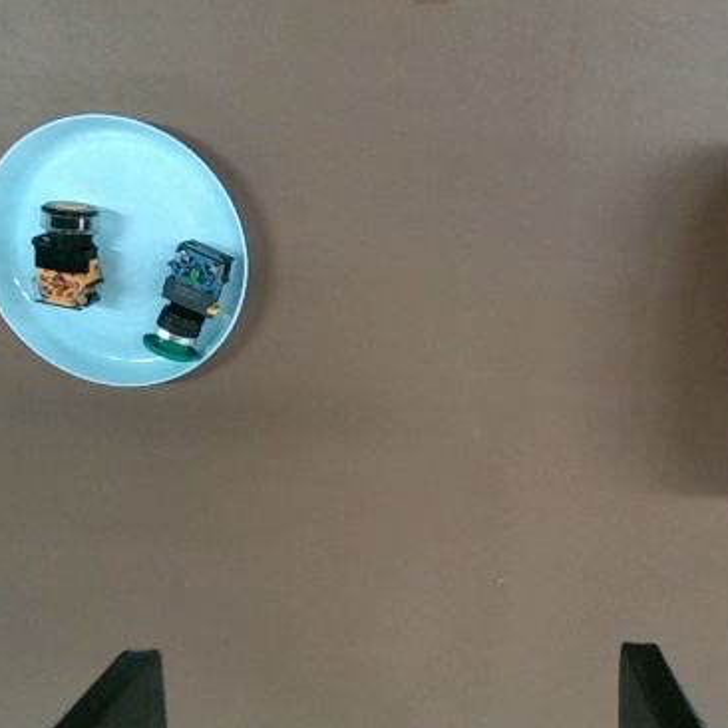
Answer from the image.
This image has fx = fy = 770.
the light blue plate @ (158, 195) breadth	18.6 centimetres
